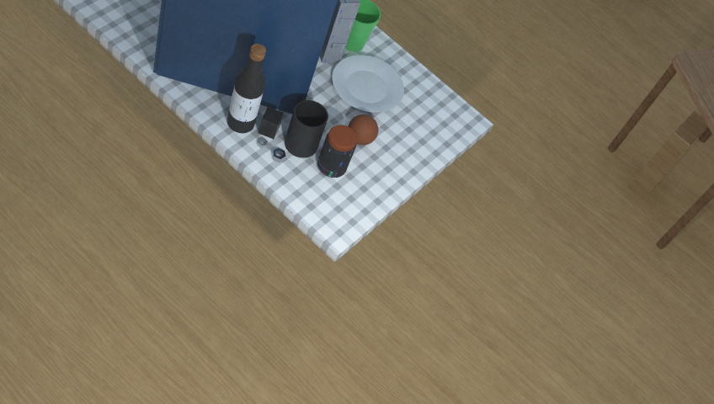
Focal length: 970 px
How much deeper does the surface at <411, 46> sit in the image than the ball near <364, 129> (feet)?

4.0ft

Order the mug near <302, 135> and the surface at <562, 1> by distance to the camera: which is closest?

the mug near <302, 135>

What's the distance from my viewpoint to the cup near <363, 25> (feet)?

7.2ft

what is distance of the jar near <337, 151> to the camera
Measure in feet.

6.5ft

